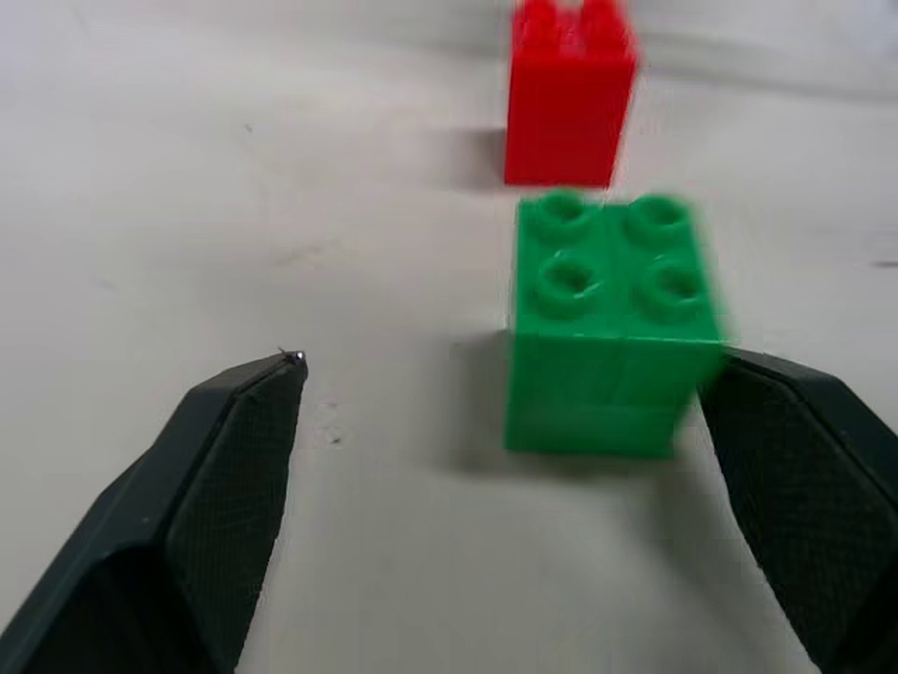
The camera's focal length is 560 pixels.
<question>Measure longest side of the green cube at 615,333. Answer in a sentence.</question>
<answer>Measured end to end, the green cube at 615,333 is approximately 1.8 in.</answer>
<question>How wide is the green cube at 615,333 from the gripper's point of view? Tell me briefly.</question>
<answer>The width of the green cube at 615,333 is 1.2 in.</answer>
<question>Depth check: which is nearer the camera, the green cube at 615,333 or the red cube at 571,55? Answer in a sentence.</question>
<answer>When the green cube at 615,333 and the red cube at 571,55 are compared by distance to the camera, the closer is the green cube.</answer>
